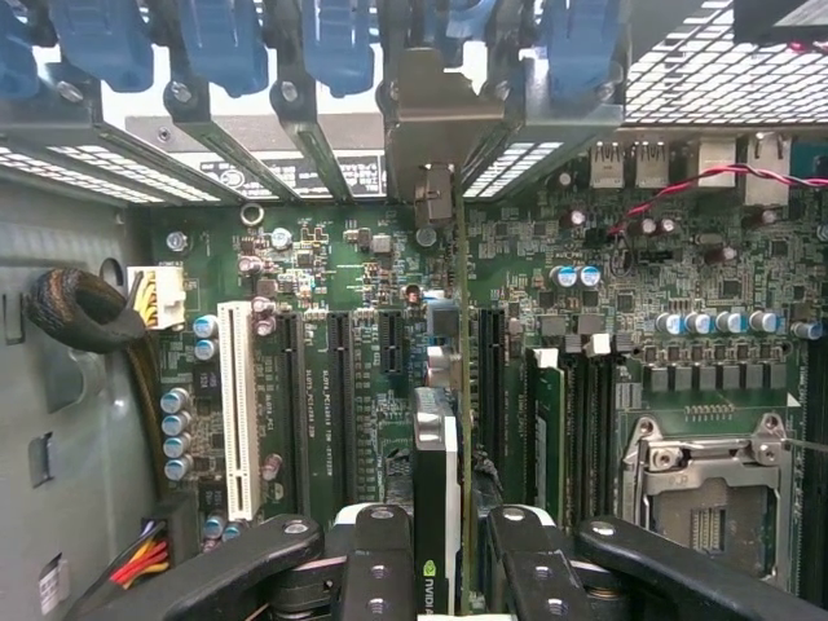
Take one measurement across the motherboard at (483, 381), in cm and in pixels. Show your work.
Physical span ≈ 27.4 cm
Edge pixels: (162, 374), (806, 390)
Span in pixels = √((806 − 162)² + (390 − 374)²) = 644 px
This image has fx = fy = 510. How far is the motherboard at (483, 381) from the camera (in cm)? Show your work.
Depth = focal length × physical span / span in pixels = 510 × 27.4 / 644 = 21.7 cm
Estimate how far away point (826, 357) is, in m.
0.217
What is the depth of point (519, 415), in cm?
21.4
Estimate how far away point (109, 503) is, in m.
0.182
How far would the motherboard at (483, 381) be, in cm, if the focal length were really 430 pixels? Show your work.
Depth = focal length × physical span / span in pixels = 430 × 27.4 / 644 = 18.3 cm
